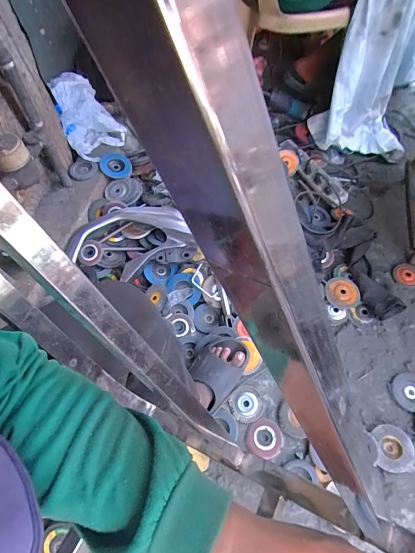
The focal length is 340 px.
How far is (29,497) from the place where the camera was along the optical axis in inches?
8.11

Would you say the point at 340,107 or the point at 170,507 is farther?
the point at 340,107

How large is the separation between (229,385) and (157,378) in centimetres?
59.6

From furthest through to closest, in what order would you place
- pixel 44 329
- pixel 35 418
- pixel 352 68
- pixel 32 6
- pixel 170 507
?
pixel 352 68, pixel 32 6, pixel 44 329, pixel 35 418, pixel 170 507

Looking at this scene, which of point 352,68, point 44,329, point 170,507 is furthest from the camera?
point 352,68

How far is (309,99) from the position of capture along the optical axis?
1336 millimetres

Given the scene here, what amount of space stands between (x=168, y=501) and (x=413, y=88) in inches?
72.10

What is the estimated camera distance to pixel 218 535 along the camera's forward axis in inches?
7.91

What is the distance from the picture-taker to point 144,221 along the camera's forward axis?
3.268 feet

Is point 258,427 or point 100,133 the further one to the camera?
point 100,133

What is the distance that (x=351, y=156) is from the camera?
1.292 m

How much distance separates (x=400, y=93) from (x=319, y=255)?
0.973 metres

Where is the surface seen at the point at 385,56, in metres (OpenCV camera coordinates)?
(0.594, -0.735, 1.129)

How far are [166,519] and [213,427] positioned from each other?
126 millimetres

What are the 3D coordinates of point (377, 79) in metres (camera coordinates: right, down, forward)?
(0.584, -0.679, 1.164)

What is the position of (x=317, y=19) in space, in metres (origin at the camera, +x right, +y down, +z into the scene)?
(0.326, -0.763, 1.004)

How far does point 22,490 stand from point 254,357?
726 mm

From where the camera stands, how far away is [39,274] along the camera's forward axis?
18.4cm

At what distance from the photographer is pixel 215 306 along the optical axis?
97.6cm

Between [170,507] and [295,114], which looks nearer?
[170,507]

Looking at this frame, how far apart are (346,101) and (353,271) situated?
0.598 meters

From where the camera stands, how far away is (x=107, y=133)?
45.99 inches

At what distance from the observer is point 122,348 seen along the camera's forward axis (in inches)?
9.14
